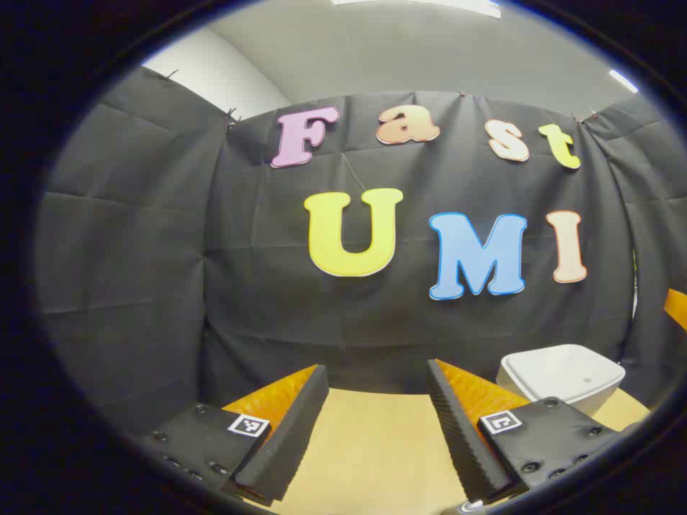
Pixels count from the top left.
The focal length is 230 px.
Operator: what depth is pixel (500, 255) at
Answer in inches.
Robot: 22.5 in
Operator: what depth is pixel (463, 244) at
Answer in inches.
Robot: 23.8 in
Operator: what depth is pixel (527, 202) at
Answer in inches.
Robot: 22.3 in
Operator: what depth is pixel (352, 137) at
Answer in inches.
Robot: 28.3 in
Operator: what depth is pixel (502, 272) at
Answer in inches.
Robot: 22.2 in
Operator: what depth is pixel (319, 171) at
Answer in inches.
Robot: 29.2 in
